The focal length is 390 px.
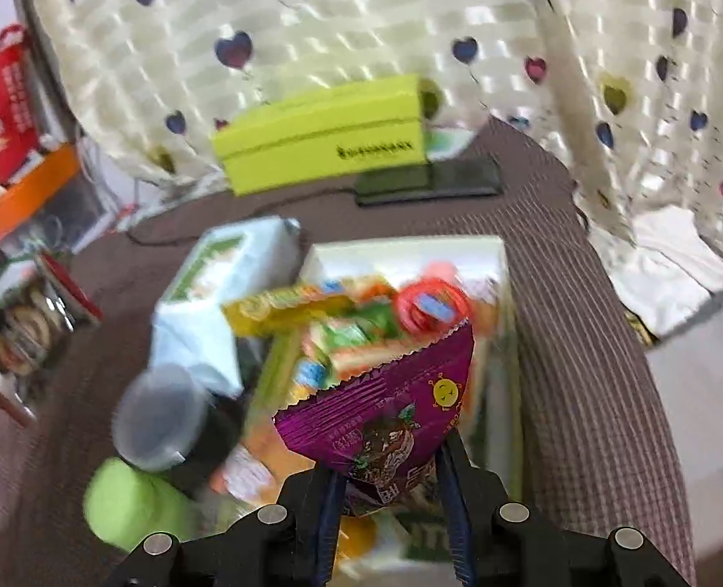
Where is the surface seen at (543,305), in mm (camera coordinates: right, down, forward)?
(131, 6, 256)

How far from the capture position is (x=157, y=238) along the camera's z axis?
47.7cm

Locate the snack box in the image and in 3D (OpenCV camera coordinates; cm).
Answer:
[505, 314], at (8.9, 1.2, 22.6)

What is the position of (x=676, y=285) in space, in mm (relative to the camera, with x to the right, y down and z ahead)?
(556, -33, 516)

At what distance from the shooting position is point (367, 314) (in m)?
0.247

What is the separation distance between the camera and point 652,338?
0.504 metres

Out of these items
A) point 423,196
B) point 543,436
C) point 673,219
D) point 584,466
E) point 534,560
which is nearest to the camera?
point 534,560

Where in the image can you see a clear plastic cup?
[160,414]

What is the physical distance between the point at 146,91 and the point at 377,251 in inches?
22.09

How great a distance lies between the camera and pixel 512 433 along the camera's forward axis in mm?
171

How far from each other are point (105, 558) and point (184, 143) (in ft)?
2.095

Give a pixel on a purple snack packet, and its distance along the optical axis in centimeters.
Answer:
[389,414], 8.5 centimeters

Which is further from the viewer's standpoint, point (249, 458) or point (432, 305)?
point (432, 305)

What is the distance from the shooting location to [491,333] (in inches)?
8.32

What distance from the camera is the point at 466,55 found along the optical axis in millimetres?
494

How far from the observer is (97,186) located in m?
0.711

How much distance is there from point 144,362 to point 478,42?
1.988 feet

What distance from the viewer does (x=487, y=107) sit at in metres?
0.553

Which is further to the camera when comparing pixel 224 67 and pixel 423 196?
pixel 224 67

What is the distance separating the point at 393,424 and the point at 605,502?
15.4 cm
